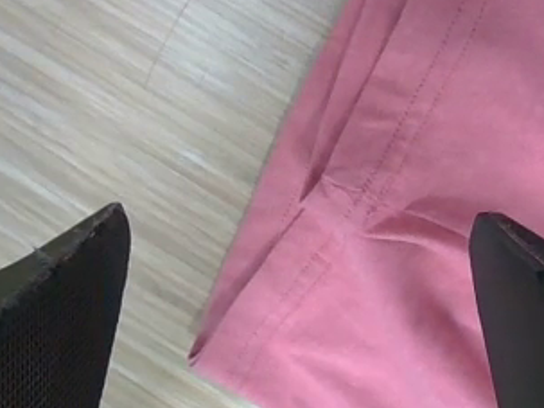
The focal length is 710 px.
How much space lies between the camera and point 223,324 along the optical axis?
11.04 inches

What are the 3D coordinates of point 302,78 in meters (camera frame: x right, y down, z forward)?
(0.010, -0.042, 0.232)

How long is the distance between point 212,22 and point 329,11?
0.041 meters

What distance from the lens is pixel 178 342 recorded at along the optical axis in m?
0.303

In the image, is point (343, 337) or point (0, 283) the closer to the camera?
point (0, 283)

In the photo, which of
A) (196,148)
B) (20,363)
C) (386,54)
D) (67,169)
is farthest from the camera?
(67,169)

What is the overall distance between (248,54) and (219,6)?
0.018 meters

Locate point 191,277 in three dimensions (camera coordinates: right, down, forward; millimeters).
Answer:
(-31, 29, 285)

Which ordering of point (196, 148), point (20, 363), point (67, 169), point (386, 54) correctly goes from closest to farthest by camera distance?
point (20, 363) < point (386, 54) < point (196, 148) < point (67, 169)

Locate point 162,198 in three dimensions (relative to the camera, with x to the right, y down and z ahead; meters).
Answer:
(-0.041, -0.002, 0.272)

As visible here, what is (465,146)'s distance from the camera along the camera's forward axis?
0.728 ft

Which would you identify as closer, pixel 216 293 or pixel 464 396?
pixel 464 396

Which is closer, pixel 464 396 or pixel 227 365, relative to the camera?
pixel 464 396

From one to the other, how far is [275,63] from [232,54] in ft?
0.051

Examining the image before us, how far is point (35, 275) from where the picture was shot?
0.108 meters

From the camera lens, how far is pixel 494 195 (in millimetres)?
226

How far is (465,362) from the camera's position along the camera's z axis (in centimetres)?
25.1

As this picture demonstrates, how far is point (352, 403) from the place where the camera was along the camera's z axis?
0.931 feet

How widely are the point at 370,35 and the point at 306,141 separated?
44mm

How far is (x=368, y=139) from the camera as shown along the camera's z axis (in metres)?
0.229

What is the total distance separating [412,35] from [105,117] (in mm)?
120

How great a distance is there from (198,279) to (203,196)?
3.7 centimetres

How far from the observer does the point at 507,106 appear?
0.212m
